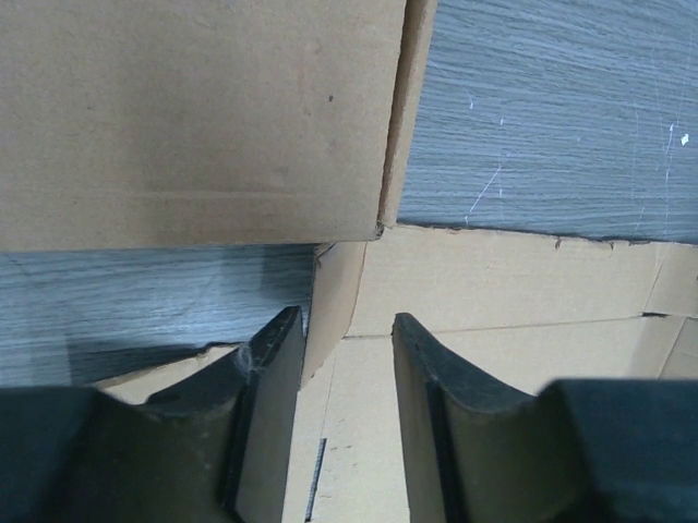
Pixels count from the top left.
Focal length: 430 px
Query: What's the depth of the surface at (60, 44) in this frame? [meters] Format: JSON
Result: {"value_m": 0.077}
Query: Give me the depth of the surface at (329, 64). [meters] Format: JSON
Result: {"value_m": 0.100}
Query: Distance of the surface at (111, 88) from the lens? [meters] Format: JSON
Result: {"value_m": 0.083}
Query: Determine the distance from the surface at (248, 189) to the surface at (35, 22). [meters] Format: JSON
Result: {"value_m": 0.048}
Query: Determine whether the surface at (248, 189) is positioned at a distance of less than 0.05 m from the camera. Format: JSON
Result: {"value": false}
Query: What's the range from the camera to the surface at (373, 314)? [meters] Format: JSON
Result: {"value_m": 0.210}
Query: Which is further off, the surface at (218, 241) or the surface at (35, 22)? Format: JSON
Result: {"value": "surface at (218, 241)"}
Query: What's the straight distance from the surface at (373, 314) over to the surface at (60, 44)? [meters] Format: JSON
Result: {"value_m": 0.161}
